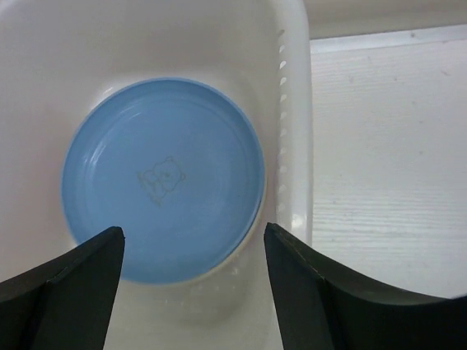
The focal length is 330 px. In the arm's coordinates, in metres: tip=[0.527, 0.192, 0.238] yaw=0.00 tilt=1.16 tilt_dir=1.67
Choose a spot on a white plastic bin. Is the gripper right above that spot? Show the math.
White plastic bin: at (47, 53)
Going straight down, the gripper lands at: (236, 255)
Offset right in the image ≈ -0.169 m
Offset up in the image ≈ 0.193 m
Image right, in the arm's axes = (cos(yaw), sin(yaw)) = (cos(0.00), sin(0.00)) = (1.000, 0.000)
Image up, in the arm's axes = (-sin(yaw), cos(yaw)) = (0.000, 1.000)
Move = offset right × image right + offset up × image up = -0.169 × (1.000, 0.000) + 0.193 × (0.000, 1.000) = (-0.169, 0.193) m
Target = tip + move = (0.527, 0.192) + (-0.169, 0.193) = (0.358, 0.385) m
Distance to move = √((-0.169)² + 0.193²) = 0.257 m
Lined up (within 0.02 m)? 0.257 ≥ 0.02, so no
